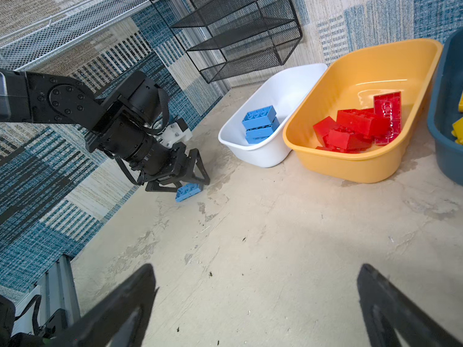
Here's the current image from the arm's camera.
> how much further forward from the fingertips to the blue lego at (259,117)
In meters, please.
Around 0.321 meters forward.
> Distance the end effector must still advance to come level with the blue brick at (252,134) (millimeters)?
Estimated 345 millimeters.
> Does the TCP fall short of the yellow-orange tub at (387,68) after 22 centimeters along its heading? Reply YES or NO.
YES.
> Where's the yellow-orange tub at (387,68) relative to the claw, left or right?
Looks like right.
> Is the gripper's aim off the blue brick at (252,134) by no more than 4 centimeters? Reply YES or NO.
NO.
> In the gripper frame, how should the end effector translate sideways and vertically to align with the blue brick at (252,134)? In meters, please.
You'd move 0.003 meters left and 0.058 meters down.
